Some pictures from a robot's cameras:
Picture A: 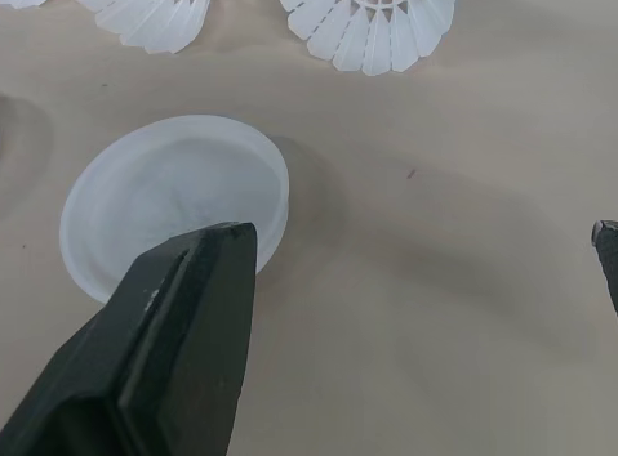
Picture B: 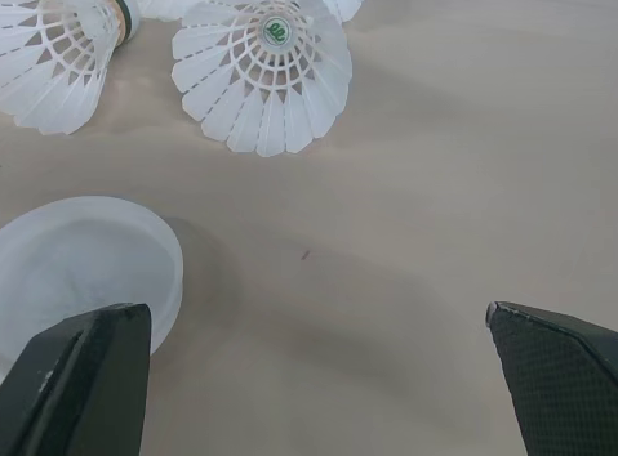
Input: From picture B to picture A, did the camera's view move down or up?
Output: down
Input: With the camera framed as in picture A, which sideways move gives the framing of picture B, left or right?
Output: right
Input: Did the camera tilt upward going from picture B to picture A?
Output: no
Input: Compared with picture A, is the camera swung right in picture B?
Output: yes
